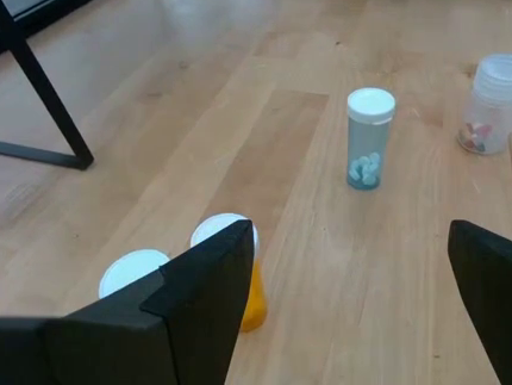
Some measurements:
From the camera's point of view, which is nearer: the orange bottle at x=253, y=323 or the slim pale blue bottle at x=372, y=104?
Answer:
That would be the orange bottle.
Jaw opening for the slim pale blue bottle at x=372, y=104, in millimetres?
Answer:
Around 22 mm across.
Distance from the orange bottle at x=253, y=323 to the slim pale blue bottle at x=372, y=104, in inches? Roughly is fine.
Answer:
It comes to 5 in.
